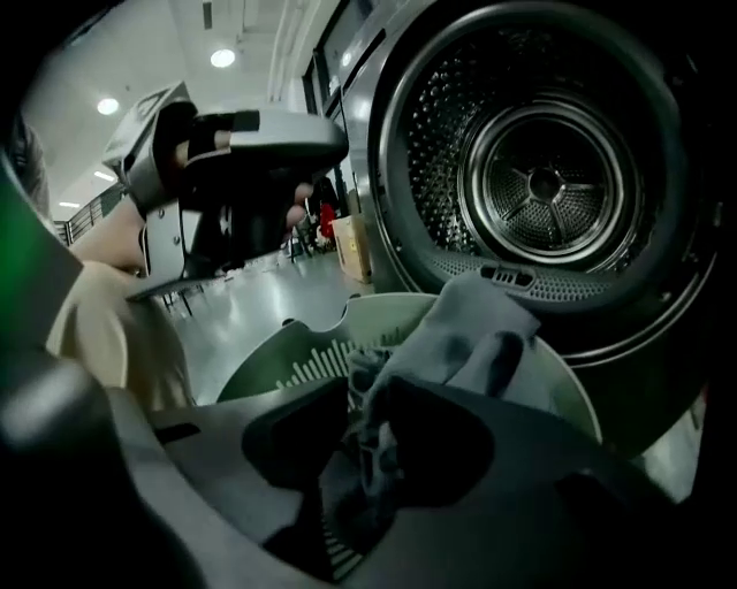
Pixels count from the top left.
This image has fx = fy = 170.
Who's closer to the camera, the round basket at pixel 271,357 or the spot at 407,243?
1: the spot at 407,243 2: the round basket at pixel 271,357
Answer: 2
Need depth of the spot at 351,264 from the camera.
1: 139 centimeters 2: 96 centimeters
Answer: 1
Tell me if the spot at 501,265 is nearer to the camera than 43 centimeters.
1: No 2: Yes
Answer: 2
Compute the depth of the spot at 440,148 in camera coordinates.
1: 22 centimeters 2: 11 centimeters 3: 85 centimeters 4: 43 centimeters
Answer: 4
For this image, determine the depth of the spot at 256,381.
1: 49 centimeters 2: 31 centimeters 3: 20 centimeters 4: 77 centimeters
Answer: 3
